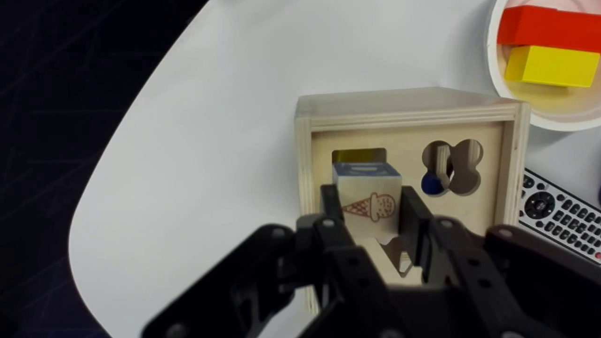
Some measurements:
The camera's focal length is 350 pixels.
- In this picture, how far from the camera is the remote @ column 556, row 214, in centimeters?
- Around 36.4 centimeters.
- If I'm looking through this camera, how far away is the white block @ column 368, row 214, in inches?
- 6.5 inches or so.
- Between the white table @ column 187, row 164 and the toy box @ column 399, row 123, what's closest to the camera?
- The toy box, it seems.
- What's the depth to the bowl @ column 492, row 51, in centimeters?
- Somewhere near 28.4 centimeters.
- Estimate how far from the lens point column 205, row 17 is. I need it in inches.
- Around 12.6 inches.
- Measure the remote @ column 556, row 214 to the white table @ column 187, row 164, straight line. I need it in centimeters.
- Just about 39.4 centimeters.
